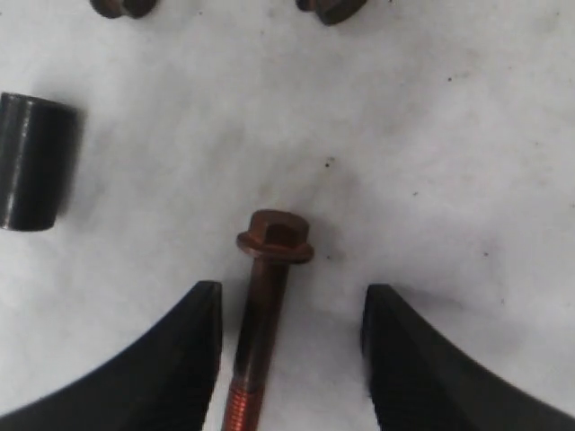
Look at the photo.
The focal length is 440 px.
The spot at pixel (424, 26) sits 11 cm from the camera.
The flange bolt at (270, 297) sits 12 cm from the camera.
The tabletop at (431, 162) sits 12 cm from the camera.
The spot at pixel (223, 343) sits 13 cm from the camera.
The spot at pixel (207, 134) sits 12 cm from the camera.
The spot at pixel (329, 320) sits 12 cm from the camera.
